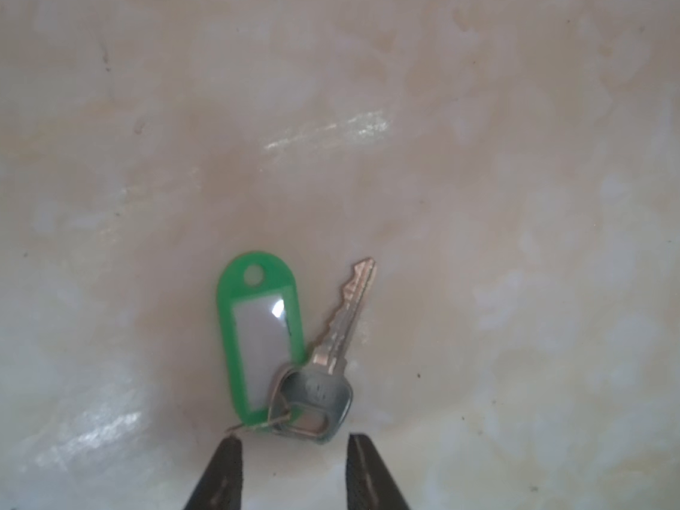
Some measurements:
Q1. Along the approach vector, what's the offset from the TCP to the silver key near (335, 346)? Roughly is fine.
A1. ~1 inch.

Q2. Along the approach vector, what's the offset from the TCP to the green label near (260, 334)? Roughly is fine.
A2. ~1 inch.

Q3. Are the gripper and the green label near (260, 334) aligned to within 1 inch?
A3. Yep.

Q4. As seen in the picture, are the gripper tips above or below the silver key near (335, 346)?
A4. In the picture, the gripper tips are below the silver key near (335, 346).

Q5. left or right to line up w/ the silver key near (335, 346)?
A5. Right.

